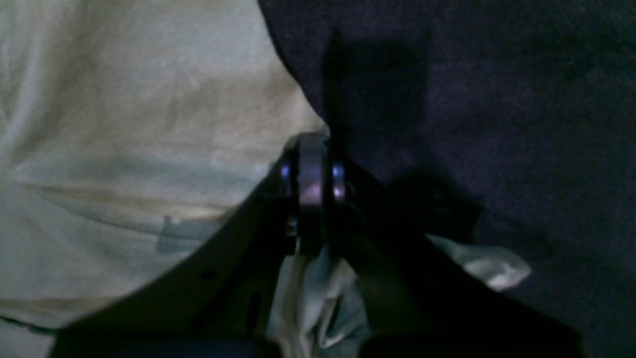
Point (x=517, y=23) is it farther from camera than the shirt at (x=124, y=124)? no
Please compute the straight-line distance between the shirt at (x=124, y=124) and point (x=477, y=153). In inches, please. About 6.0 inches, straight-line.
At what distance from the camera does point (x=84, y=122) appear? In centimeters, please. Its depth is about 12.0 centimeters.
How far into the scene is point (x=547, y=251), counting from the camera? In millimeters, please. 135 millimeters.
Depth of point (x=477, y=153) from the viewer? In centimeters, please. Maybe 11.5 centimeters.
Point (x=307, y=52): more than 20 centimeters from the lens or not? no
